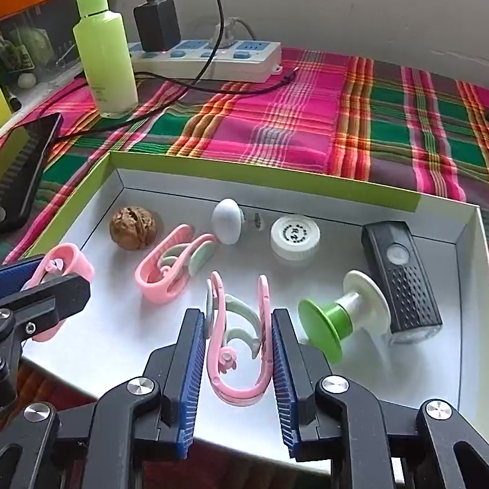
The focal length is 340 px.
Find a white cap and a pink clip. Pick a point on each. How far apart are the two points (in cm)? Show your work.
White cap: at (295, 235), depth ≈ 18.0 cm
Pink clip: at (66, 258), depth ≈ 15.1 cm
Difference in the image plane ≈ 11.3 cm
Depth difference = 18.0 − 15.1 = 2.9 cm
Total distance = √(difference in the image plane² + depth difference²) = √(11.3² + 2.9²) = 11.7 cm
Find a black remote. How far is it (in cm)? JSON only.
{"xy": [391, 253], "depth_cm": 16.1}
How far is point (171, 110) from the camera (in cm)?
32.1
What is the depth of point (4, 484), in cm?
4.5
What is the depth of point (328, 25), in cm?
43.6
